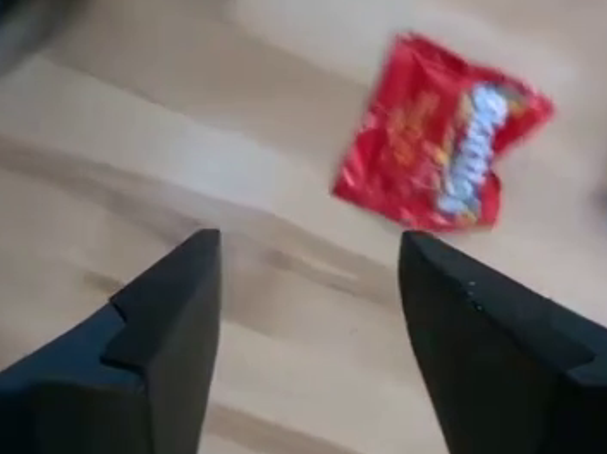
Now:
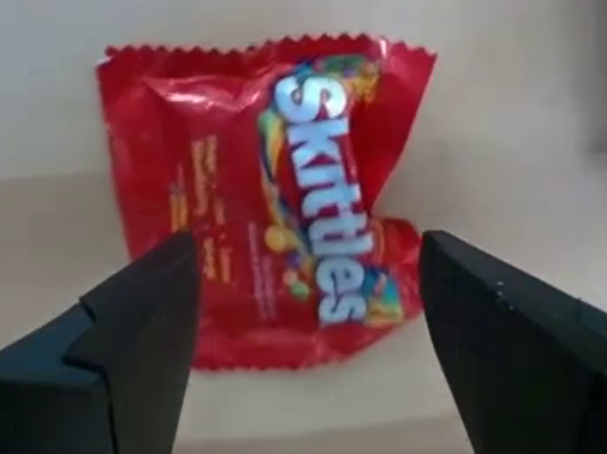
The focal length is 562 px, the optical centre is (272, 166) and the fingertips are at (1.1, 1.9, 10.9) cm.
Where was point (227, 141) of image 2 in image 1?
[442, 101]
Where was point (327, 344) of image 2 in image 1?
[433, 220]
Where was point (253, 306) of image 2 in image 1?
[407, 183]
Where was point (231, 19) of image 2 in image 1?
[469, 42]
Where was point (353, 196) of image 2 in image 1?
[488, 154]
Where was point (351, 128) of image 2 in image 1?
[502, 123]
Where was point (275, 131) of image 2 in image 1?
[466, 107]
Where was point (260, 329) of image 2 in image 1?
[403, 197]
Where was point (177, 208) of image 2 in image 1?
[398, 119]
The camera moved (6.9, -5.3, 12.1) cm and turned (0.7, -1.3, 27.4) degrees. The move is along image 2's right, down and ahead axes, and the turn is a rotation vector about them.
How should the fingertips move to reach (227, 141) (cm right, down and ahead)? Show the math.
Same point in image 1: (442, 101)
Lens distortion: small
Corrected for the turn = (442, 101) rotated by (-0.7, 1.3, -27.4) degrees = (407, 33)
Parallax in x = 407 − 227 = 180 px
Pixels from centre = 407 − 272 = 135 px
Depth = (focal length × move right − pixels from centre × move ahead) ÷ parallax = (562 × 6.9 − 135 × 12.1) ÷ 180 = (3877.8 − 1633.5) ÷ 180 = 2244.3 ÷ 180 = 12.5 cm
Right of the camera = (x − centre x) × depth ÷ focal length = (227 − 272) × 12.5 ÷ 562 = -1.0 cm
Down from the camera = (y − centre y) × depth ÷ focal length = (141 − 166) × 12.5 ÷ 562 = -0.6 cm
Offset = (right, down, depth) − fingertips = (-1.0, -0.6, 12.5) − (1.1, 1.9, 10.9) = (-2.1, -2.5, 1.6) cm
Would closing now pinch that exact spot? no
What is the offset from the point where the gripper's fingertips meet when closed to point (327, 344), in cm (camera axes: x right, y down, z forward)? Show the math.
Same point in image 1: (433, 220)
Lens distortion: small
Corrected for the turn = (433, 220) rotated by (-0.7, 1.3, -27.4) degrees = (455, 143)
Parallax in y = 143 − 344 = -201 px
Pixels from centre = 143 − 166 = -23 px
Depth = (focal length × move down − pixels from centre × move ahead) ÷ parallax = (562 × (-5.3) − (-23) × 12.1) ÷ (-201) = (-2978.6 − (-278.3)) ÷ (-201) = -2700.3 ÷ (-201) = 13.4 cm
Right of the camera = (x − centre x) × depth ÷ focal length = (327 − 272) × 13.4 ÷ 562 = 1.3 cm
Down from the camera = (y − centre y) × depth ÷ focal length = (344 − 166) × 13.4 ÷ 562 = 4.2 cm
Offset = (right, down, depth) − fingertips = (1.3, 4.2, 13.4) − (1.1, 1.9, 10.9) = (0.2, 2.3, 2.5) cm
Would closing now pinch that exact spot? no
